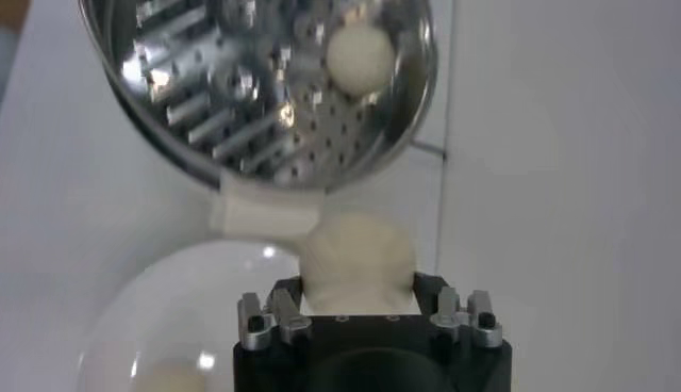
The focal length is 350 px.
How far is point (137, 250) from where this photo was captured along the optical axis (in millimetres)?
412

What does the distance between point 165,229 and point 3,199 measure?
0.518ft

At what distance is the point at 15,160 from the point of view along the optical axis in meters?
0.375

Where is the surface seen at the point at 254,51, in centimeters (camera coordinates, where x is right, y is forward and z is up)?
(-8.8, 34.8, 15.0)

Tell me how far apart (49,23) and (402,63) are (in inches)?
15.96

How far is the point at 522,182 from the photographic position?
48.0cm

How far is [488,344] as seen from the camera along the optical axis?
0.149 meters

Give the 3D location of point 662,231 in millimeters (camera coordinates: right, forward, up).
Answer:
(307, 333, -28)

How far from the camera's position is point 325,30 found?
0.369 m

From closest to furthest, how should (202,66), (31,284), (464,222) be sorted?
(202,66) → (31,284) → (464,222)

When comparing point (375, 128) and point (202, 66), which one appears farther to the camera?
point (375, 128)

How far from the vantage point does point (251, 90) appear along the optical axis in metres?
0.346

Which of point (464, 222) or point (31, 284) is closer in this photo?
point (31, 284)

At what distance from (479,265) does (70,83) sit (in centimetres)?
57.9

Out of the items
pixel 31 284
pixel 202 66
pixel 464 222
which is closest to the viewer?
pixel 202 66

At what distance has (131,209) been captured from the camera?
414 mm

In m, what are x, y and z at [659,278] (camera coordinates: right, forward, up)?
(0.298, 0.327, -0.071)

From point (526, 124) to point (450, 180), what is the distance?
6.03 inches

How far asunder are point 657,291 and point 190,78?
0.478 m

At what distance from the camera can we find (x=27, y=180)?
0.377m

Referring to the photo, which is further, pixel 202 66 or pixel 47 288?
pixel 47 288

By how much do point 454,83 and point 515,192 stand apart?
0.828 feet

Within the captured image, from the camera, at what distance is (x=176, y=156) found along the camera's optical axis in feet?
1.010
